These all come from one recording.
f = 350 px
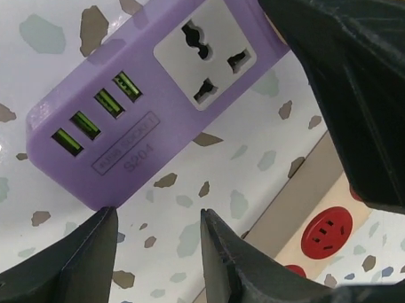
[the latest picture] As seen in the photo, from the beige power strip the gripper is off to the left.
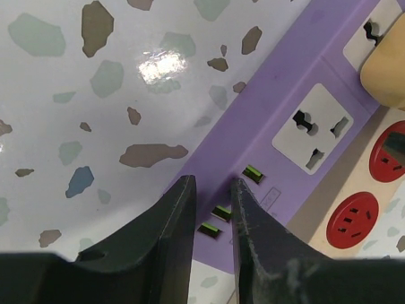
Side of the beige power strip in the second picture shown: right.
